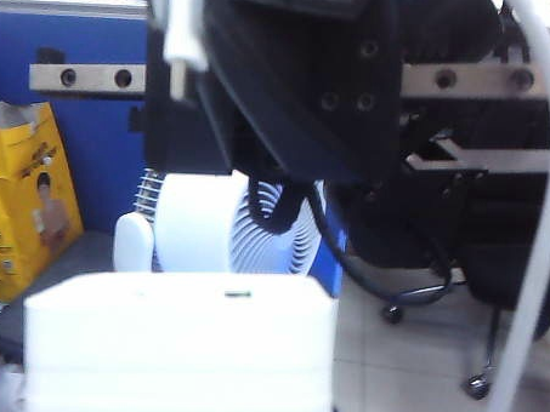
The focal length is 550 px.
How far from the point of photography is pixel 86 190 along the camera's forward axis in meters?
0.904

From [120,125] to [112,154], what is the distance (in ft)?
0.179

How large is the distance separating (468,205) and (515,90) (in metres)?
0.127

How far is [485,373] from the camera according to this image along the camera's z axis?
1.667m

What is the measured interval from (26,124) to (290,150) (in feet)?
2.367

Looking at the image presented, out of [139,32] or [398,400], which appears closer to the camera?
[139,32]

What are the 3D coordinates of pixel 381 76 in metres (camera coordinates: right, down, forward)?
(0.030, -0.036, 0.155)

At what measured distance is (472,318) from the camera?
6.724ft

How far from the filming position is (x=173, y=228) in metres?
0.560

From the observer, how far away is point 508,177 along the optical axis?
0.286 metres

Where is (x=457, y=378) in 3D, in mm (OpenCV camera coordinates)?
(572, 544, 1796)

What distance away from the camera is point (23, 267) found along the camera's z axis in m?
0.795

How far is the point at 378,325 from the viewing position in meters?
1.995

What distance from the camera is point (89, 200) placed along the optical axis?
91.2 centimetres

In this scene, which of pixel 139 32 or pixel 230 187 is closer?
pixel 230 187

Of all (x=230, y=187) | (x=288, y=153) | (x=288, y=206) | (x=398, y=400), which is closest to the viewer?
(x=288, y=153)

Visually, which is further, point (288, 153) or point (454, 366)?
point (454, 366)

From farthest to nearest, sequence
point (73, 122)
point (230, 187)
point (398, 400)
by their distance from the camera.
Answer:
point (398, 400), point (73, 122), point (230, 187)

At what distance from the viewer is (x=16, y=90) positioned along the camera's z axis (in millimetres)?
851

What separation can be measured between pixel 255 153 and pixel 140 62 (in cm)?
66.1

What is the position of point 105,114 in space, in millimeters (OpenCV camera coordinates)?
(-262, -141, 833)

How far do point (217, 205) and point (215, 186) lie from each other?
22 mm

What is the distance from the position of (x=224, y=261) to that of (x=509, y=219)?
0.302 meters
